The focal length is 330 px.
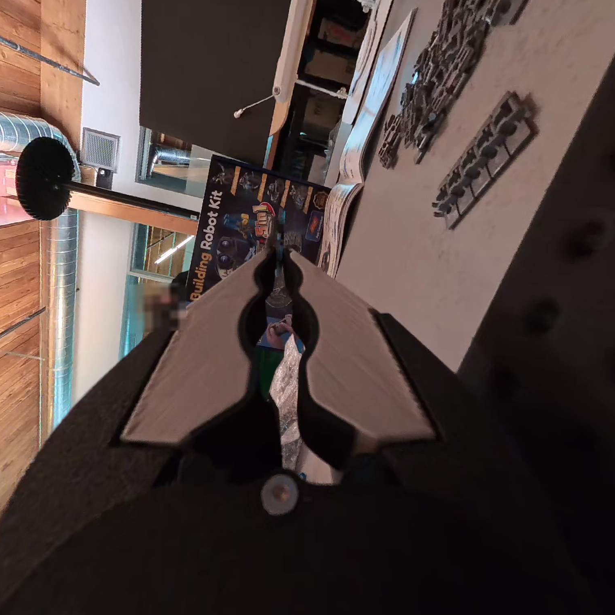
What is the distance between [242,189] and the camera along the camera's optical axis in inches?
21.58

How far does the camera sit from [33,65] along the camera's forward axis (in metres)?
2.946

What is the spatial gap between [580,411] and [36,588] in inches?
4.14

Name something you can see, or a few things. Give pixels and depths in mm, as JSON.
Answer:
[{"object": "desk", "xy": [422, 251], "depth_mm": 214}, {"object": "upright kit box", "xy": [258, 230], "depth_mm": 573}]

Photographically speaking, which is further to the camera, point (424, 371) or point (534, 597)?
point (424, 371)

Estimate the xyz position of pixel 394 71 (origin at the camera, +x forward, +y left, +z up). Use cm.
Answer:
(35.1, -9.5, 26.4)

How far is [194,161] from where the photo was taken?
4051mm

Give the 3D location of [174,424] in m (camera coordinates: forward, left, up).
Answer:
(0.066, 0.027, -0.023)

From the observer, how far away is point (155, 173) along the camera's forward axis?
4.114m

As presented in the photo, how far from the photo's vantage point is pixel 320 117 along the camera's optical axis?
4247 mm

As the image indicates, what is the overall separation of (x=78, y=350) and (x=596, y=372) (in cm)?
532.8

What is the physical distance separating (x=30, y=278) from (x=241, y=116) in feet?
15.221

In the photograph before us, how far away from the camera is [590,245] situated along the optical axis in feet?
0.283

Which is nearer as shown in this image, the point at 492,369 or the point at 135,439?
the point at 135,439

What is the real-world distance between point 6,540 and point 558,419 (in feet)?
0.369

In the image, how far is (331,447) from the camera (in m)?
0.076

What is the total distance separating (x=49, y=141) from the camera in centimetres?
143.8

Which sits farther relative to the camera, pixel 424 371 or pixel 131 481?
pixel 424 371
